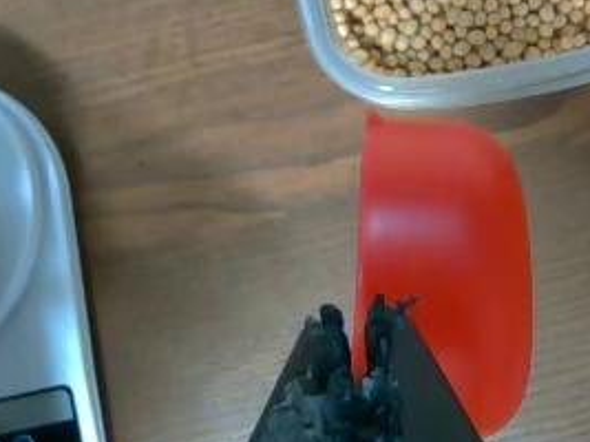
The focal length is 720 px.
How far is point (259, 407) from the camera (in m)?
0.32
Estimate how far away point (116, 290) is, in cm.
34.3
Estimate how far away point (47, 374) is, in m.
0.32
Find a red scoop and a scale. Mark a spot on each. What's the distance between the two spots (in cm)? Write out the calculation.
Red scoop: at (445, 248), depth ≈ 10.8 cm
Scale: at (47, 248), depth ≈ 32.5 cm
Difference across the image ≈ 15.3 cm
Depth difference = 32.5 − 10.8 = 21.7 cm
Distance = √(difference across the image² + depth difference²) = √(15.3² + 21.7²) = 26.6 cm
